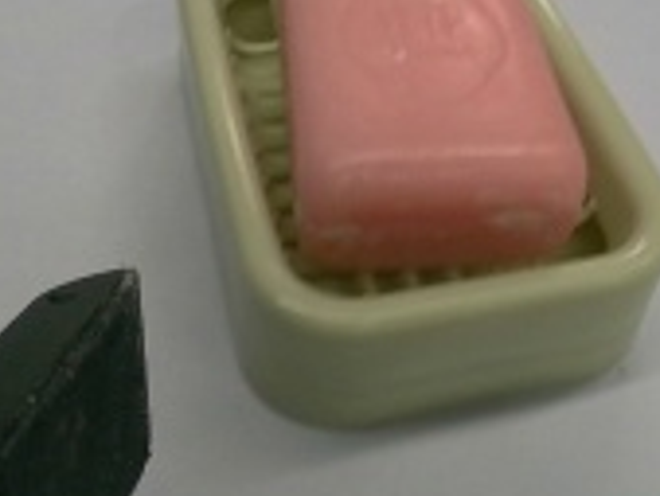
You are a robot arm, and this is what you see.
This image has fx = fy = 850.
[INFO] depth reading for point (x=400, y=267): 15.9 centimetres
[INFO] point (x=240, y=392) depth from viewpoint: 16.9 centimetres
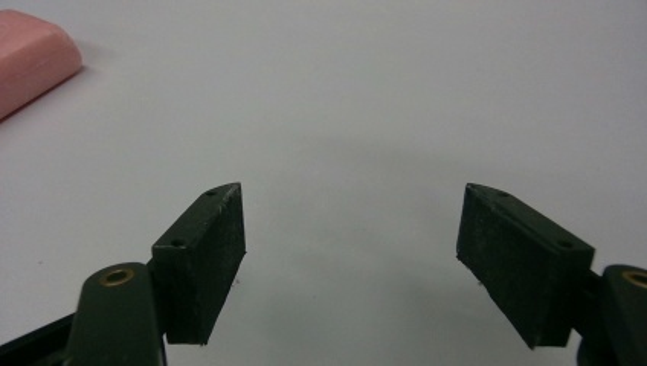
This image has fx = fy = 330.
[INFO] depth reading for point (x=209, y=180): 14.9 centimetres
[INFO] point (x=472, y=200) depth from viewpoint: 8.9 centimetres
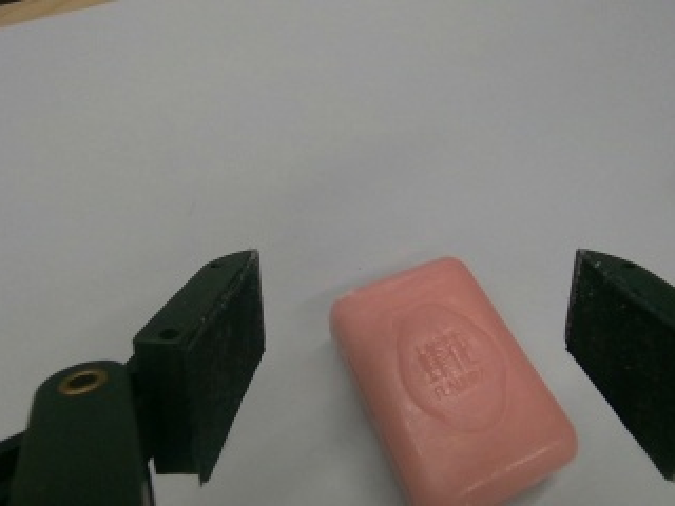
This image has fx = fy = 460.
[INFO] depth reading for point (x=68, y=49): 28.2 centimetres
[INFO] point (x=205, y=135) depth from viewpoint: 23.9 centimetres
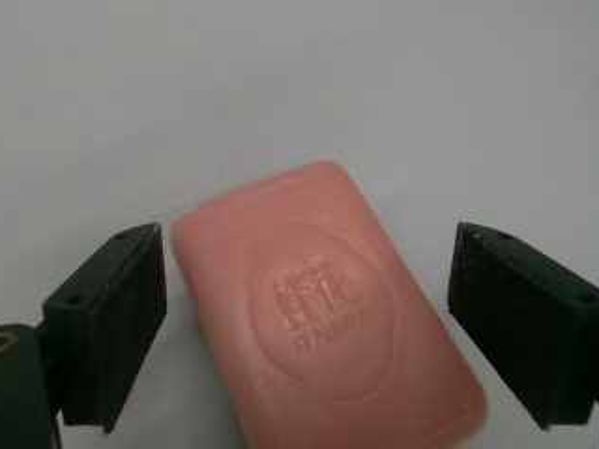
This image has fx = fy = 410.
[INFO] depth reading for point (x=274, y=236): 10.2 centimetres
[INFO] point (x=364, y=70) depth from viewpoint: 17.0 centimetres
